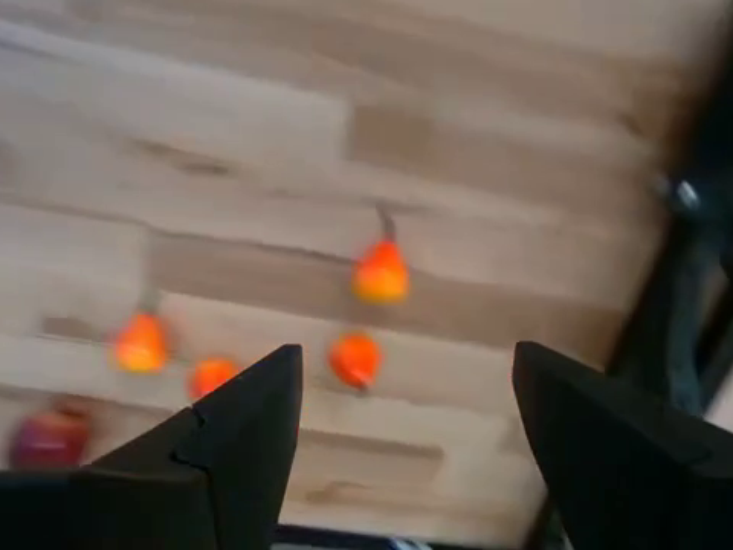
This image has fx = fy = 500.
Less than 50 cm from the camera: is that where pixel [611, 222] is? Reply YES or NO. YES
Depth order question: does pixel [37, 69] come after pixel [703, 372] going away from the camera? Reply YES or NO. NO
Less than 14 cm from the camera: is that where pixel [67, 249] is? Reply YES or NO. NO
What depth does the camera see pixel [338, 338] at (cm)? around 32.1 cm
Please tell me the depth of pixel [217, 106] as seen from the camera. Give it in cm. around 26.2 cm
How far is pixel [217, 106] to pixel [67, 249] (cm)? around 12.5 cm
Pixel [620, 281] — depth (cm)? around 31.4 cm
